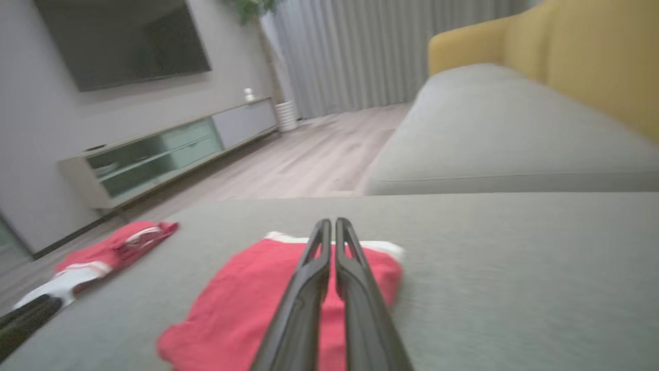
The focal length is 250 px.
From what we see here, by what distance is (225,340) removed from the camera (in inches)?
7.32

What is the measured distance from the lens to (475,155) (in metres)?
0.509

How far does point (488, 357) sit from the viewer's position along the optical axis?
160 mm

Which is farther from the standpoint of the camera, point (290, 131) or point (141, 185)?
point (290, 131)

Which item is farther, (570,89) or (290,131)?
(290,131)

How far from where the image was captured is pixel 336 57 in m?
3.416

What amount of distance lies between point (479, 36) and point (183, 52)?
258.4 cm

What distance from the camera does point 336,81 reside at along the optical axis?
357.3cm

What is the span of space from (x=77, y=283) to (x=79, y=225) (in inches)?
76.23

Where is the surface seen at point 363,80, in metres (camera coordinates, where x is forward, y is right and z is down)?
(3.431, 0.458, -1.702)

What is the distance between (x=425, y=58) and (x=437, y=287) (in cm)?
354.1

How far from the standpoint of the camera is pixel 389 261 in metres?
0.209

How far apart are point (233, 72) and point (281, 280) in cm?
322.4

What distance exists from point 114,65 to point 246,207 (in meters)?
2.176

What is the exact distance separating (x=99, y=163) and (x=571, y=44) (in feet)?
8.229

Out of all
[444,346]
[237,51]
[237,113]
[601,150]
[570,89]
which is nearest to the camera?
[444,346]

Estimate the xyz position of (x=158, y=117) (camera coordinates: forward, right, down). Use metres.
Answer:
(2.144, -1.468, -0.758)

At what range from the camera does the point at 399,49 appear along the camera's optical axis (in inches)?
121.87

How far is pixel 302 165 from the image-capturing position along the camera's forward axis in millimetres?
1909

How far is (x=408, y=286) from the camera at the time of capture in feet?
0.732

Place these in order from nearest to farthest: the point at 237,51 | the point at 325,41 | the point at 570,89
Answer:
the point at 570,89, the point at 237,51, the point at 325,41

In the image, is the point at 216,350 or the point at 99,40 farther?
the point at 99,40

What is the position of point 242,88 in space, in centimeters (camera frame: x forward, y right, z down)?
(295.1, -102.6, -137.0)
